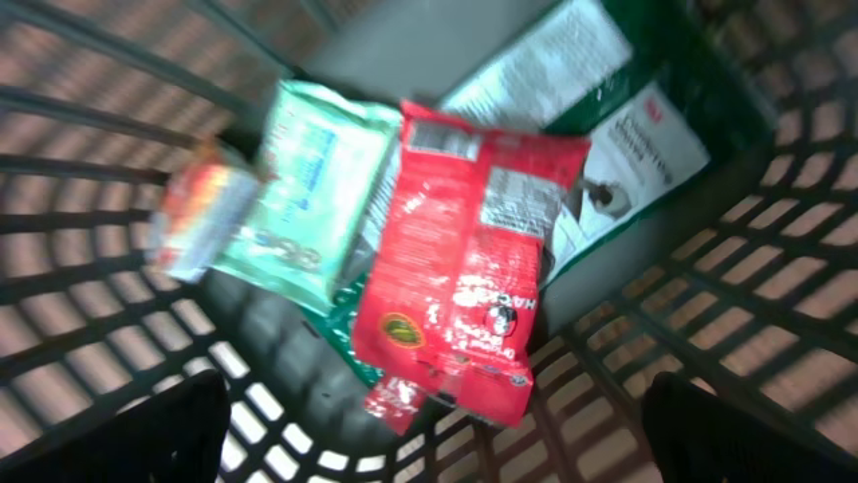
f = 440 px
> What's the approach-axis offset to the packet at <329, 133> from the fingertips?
18 centimetres forward.
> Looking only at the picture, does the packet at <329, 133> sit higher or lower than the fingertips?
The packet at <329, 133> is higher in the picture.
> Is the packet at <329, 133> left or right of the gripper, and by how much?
About 6 centimetres left.
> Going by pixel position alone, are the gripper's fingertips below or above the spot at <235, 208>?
The gripper's fingertips appear below the spot at <235, 208> in the image.
